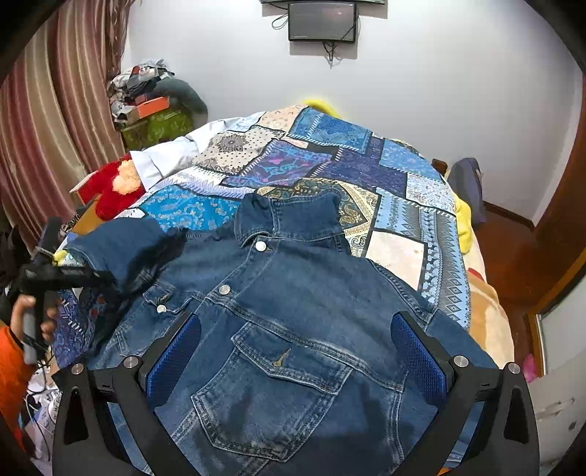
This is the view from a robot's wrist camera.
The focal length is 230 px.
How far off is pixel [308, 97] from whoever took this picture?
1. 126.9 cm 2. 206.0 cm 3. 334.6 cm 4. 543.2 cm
1
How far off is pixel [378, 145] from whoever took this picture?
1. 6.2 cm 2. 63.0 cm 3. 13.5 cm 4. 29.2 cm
2
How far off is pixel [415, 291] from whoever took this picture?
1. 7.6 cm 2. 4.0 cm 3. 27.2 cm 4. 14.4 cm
3
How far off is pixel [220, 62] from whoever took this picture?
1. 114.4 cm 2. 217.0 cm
1
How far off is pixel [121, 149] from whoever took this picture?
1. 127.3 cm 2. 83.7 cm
1
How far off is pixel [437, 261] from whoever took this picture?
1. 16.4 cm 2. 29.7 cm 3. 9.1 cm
2
